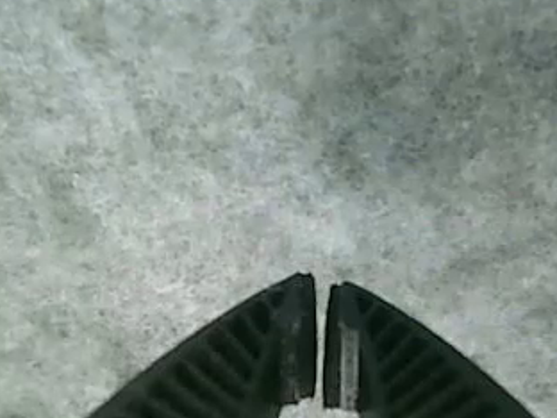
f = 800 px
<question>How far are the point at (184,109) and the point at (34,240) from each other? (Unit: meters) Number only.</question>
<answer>0.038</answer>
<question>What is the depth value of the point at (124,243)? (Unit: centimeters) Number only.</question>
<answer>14.9</answer>
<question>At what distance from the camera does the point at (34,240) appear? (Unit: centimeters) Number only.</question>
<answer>15.2</answer>
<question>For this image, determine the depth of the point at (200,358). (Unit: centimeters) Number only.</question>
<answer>10.8</answer>
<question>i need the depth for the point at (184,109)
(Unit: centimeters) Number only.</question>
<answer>13.7</answer>
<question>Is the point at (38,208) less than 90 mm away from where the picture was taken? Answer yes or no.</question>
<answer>No.</answer>
